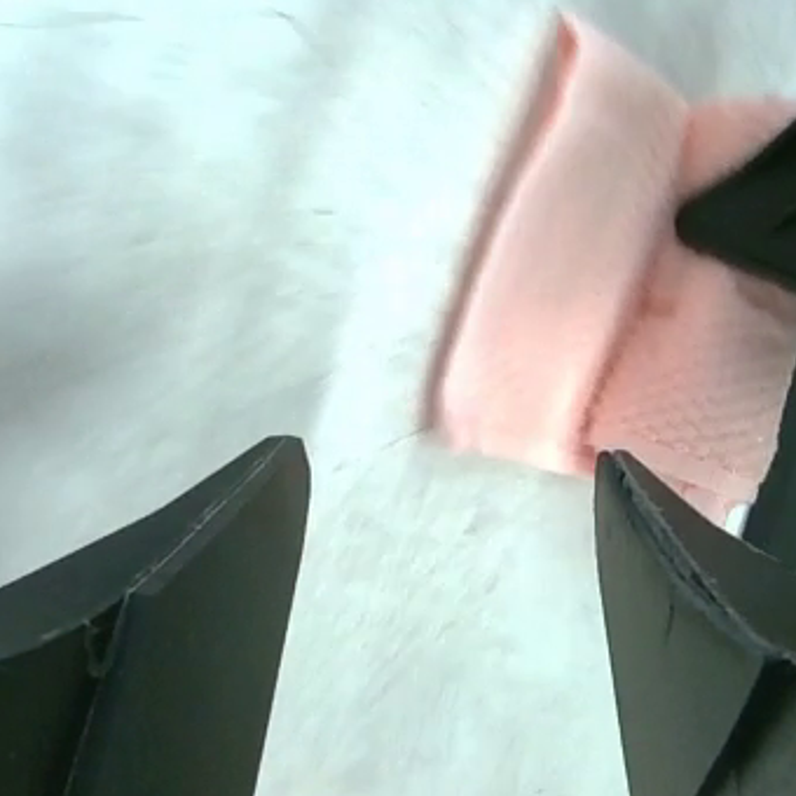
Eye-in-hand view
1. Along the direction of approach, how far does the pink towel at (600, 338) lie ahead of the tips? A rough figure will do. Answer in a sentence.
Ignoring sideways offset, the pink towel at (600, 338) is ahead of the fingertips along the gripper's pointing direction by 10cm.
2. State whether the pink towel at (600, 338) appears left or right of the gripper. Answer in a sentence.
Relative to the end effector, the pink towel at (600, 338) falls on the right.
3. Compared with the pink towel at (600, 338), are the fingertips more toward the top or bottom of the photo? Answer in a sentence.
The fingertips are nearer the bottom of the photo than the pink towel at (600, 338).
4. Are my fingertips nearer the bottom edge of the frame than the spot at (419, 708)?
No.
